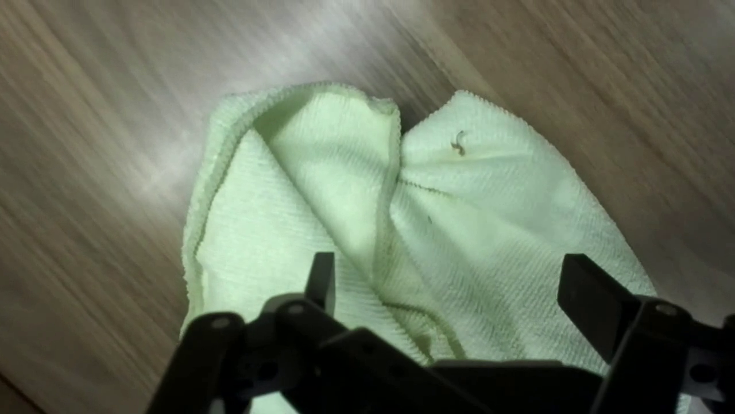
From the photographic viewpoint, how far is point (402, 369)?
3.36 inches

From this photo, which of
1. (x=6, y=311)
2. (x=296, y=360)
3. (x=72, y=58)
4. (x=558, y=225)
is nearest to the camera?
(x=296, y=360)

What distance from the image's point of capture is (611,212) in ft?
0.65

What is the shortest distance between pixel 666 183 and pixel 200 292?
0.738 feet

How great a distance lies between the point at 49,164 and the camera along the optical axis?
0.23m

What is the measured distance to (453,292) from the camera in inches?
7.08

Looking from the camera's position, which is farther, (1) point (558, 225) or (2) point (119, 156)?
(2) point (119, 156)

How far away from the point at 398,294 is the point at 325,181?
0.06 metres

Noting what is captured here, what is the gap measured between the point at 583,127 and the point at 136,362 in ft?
0.88

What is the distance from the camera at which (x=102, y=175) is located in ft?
0.74

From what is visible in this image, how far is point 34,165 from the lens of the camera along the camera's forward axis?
229 millimetres

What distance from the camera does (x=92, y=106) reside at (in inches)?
8.68

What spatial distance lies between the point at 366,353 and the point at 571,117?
159 mm

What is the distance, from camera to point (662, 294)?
0.20 meters

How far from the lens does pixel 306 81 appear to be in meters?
0.20

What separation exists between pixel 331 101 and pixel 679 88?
156 millimetres

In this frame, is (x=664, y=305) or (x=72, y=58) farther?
(x=72, y=58)

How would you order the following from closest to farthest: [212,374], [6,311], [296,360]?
1. [212,374]
2. [296,360]
3. [6,311]

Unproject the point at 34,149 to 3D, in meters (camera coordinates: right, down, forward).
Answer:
(-0.181, -0.032, 0.227)

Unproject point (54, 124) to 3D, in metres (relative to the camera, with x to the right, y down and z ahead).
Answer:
(-0.167, -0.045, 0.224)

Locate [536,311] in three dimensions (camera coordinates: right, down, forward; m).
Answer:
(0.072, 0.044, 0.181)

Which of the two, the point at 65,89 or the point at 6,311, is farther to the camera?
the point at 6,311
